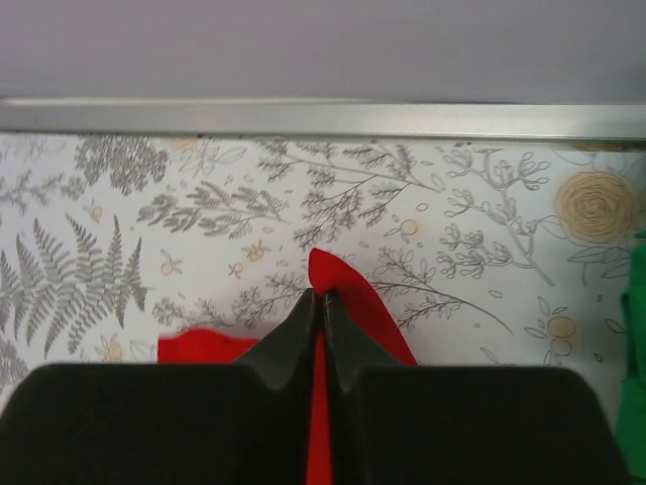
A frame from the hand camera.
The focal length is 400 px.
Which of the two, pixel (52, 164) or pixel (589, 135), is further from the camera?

pixel (52, 164)

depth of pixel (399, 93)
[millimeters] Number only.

251

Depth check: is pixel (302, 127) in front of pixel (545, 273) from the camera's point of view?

No.

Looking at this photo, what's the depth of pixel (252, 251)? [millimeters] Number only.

250

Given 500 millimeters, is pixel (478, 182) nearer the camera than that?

Yes.

